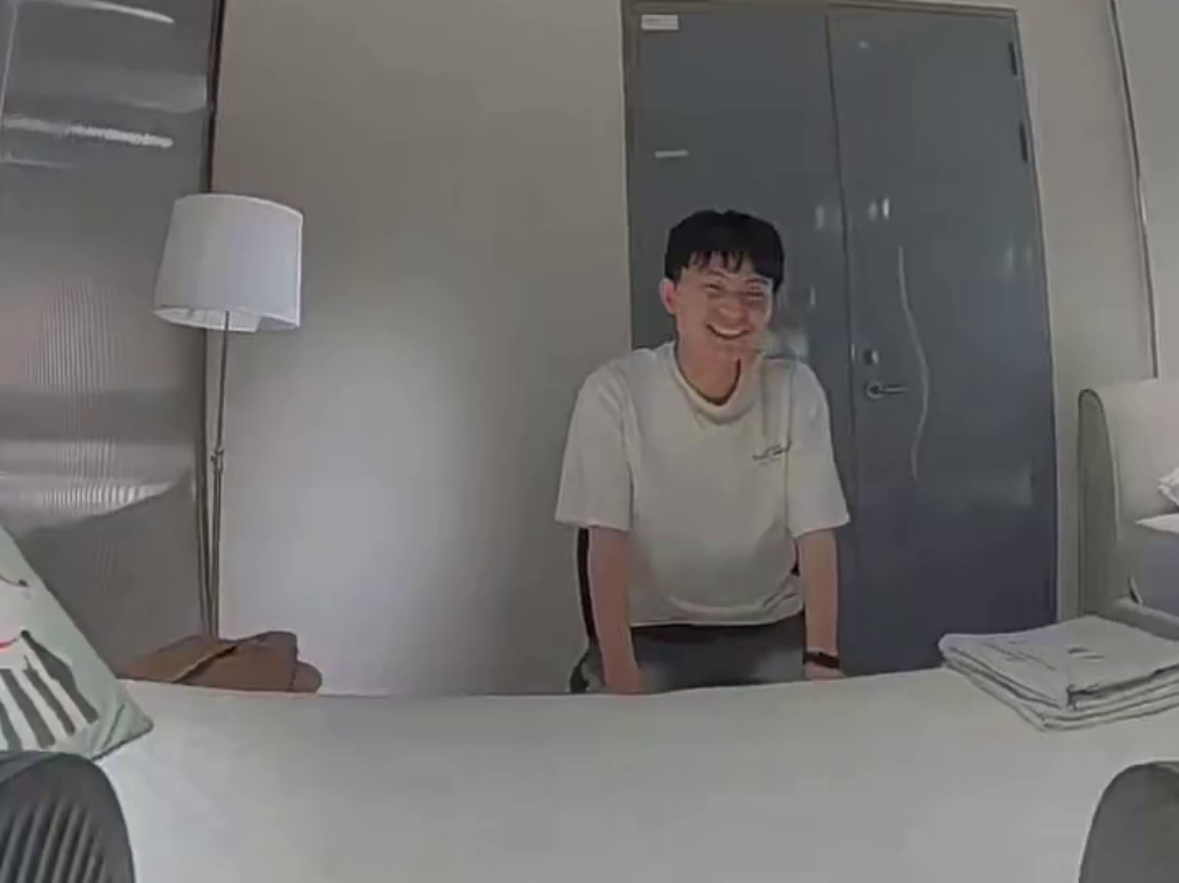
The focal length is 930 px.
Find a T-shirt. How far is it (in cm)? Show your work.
Position in the image: (711, 492)
Endpoints: (561, 485), (838, 481)
Apparent size = √((838 - 561)² + (485 - 481)²) = 277 px
Real size ≈ 45.6 cm
Depth = focal length · real size / apparent size = 930 · 45.6 / 277 = 153.1 cm
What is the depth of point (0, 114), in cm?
164.4
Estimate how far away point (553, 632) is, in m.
2.729
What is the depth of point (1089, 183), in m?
3.058
